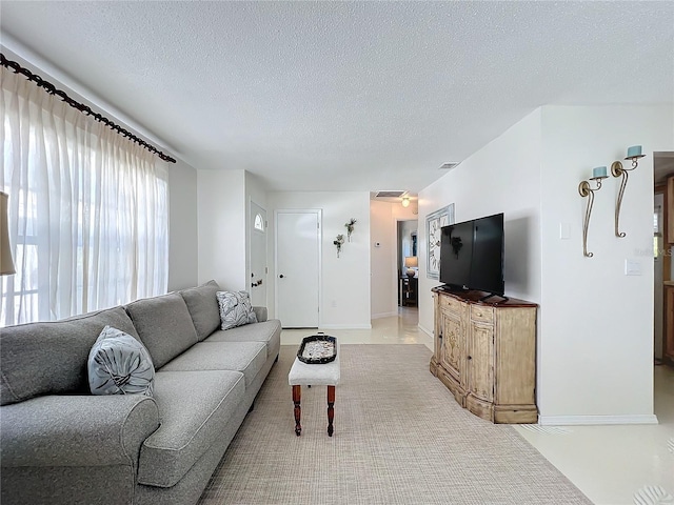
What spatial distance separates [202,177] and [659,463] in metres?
4.84

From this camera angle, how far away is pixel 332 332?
5109 mm

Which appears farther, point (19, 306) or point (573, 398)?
point (573, 398)

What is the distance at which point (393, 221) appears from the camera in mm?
6730

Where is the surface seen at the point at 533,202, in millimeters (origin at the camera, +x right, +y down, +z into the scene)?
(1531, -390, 2428)

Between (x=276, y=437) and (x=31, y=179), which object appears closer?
(x=31, y=179)

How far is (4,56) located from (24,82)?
12 cm

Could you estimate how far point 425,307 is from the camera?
5105mm

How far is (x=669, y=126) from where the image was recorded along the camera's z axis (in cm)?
237

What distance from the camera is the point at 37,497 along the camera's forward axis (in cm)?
120

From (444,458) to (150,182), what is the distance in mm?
3249

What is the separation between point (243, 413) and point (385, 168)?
3.12m

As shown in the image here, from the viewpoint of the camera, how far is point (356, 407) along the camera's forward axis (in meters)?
2.59

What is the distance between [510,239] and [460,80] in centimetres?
144

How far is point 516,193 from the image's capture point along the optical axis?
2.64 metres

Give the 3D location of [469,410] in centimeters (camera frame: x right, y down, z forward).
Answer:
(107, 128, 252)

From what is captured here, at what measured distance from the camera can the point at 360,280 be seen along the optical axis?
5398mm

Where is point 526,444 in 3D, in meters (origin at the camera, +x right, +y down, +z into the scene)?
(1.27, 1.29, 2.09)

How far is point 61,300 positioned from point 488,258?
3002 millimetres

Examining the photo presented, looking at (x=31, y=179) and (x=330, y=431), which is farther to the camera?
(x=330, y=431)

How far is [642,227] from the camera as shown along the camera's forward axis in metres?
2.35
